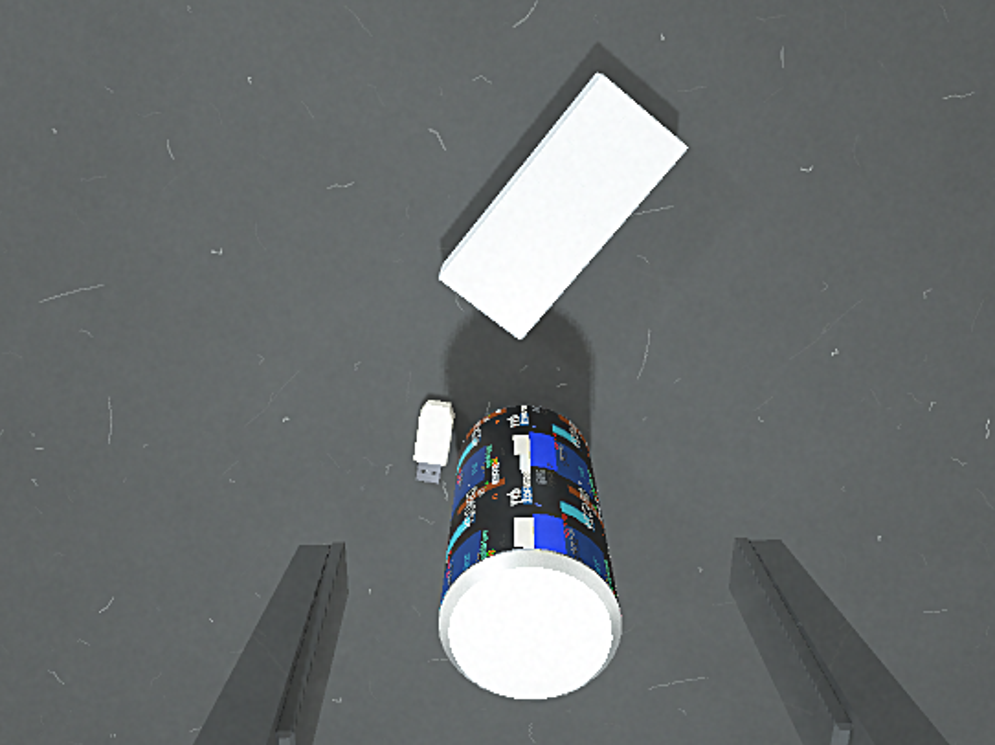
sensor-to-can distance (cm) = 27
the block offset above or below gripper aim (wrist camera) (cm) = up 2
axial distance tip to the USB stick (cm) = 23
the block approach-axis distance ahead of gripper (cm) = 21
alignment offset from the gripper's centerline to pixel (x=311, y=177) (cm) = left 8 and up 3
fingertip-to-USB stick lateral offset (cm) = left 3
